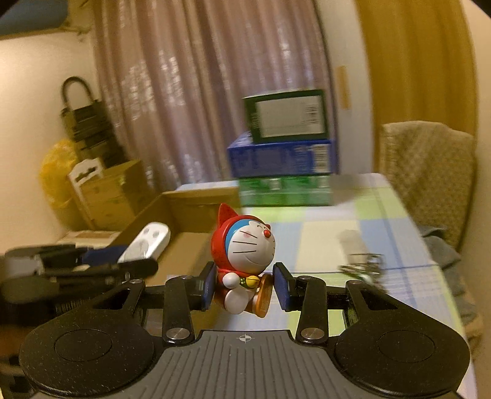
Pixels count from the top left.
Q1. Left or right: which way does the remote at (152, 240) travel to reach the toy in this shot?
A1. Right

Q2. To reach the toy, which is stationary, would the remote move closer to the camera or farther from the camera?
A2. Closer

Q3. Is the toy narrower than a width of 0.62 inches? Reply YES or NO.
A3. NO

